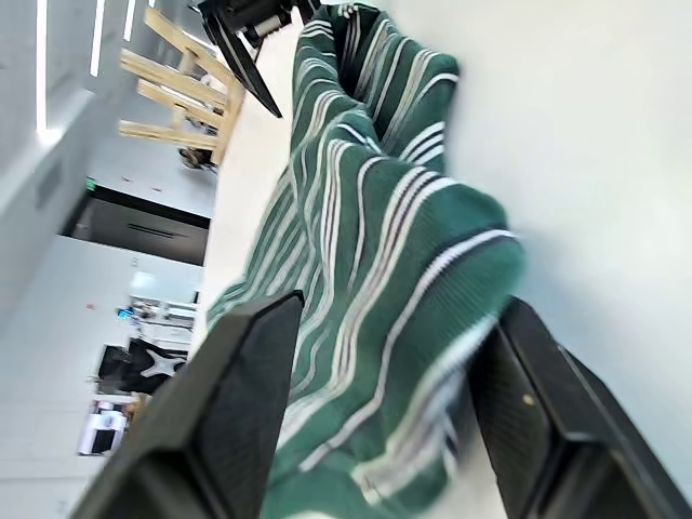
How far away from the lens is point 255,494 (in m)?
0.071

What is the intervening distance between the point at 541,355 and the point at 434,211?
0.126 ft

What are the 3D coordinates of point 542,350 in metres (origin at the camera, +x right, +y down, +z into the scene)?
(0.035, 0.014, 0.062)

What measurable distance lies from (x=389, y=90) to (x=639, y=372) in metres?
0.148

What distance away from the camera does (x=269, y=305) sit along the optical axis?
0.080 meters

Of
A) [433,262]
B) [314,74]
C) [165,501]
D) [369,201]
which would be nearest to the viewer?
[165,501]

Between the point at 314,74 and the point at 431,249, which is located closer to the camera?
the point at 431,249

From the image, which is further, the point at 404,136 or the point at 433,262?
the point at 404,136

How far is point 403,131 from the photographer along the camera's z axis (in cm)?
13.6

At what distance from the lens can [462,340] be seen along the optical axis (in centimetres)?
6.9

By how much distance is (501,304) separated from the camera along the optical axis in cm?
6.7

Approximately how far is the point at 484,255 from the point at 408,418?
4.3 centimetres

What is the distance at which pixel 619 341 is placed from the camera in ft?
0.231

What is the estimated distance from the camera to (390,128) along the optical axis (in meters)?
0.145

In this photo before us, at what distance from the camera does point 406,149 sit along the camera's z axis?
0.131 meters

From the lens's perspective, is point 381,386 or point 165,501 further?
point 381,386

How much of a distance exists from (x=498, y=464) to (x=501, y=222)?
0.176 feet

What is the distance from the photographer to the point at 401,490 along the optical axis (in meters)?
0.084

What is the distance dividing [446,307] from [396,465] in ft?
0.144

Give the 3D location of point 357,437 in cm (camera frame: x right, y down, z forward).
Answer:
(0.0, 4.9, 10.0)

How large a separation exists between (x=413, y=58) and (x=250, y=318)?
5.43 inches

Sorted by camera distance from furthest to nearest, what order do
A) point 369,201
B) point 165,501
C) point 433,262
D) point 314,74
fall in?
point 314,74, point 369,201, point 433,262, point 165,501

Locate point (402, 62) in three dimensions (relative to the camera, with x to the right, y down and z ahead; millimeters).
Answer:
(21, -101, 154)
